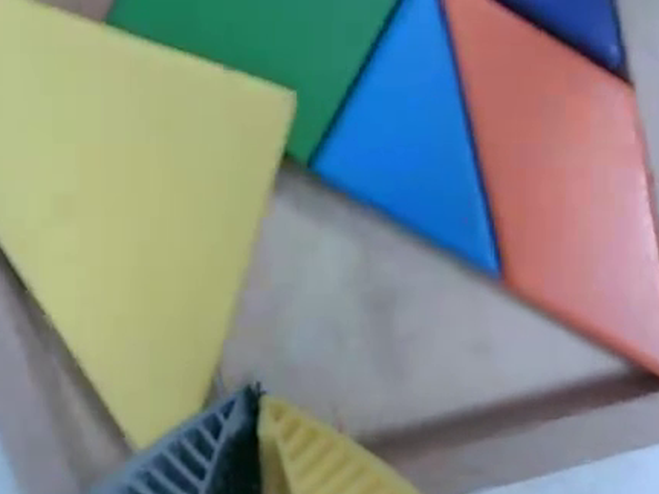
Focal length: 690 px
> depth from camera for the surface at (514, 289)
Approximately 10.5 cm.
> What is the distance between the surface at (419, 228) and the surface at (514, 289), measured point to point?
Approximately 1.8 cm.
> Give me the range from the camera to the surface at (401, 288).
Approximately 10.8 cm.
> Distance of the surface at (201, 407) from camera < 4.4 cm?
No.
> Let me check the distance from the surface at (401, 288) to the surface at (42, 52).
Approximately 6.1 cm.
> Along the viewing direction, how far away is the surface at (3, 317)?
Approximately 10.0 cm.
